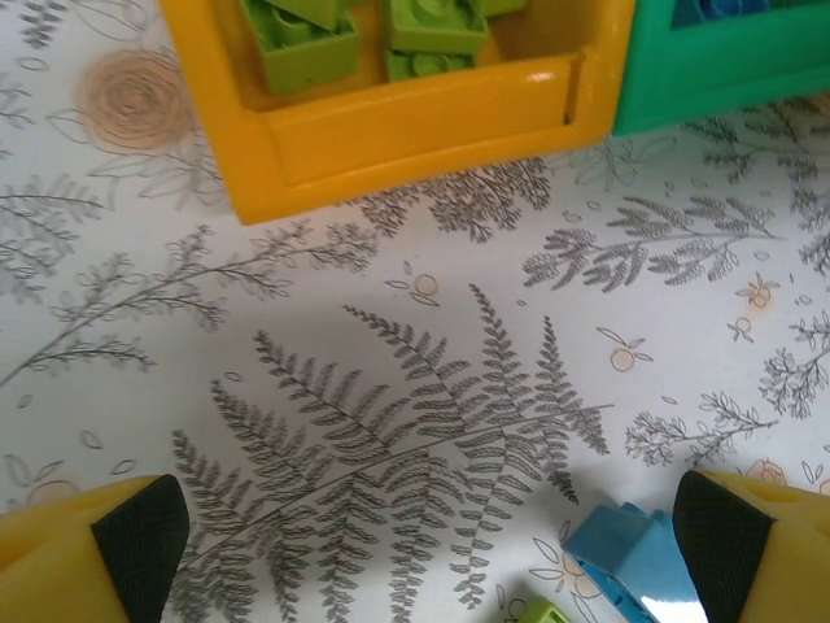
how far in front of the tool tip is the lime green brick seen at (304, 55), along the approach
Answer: 109 mm.
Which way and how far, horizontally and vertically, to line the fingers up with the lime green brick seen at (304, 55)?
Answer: Left: 39 mm and up: 76 mm.
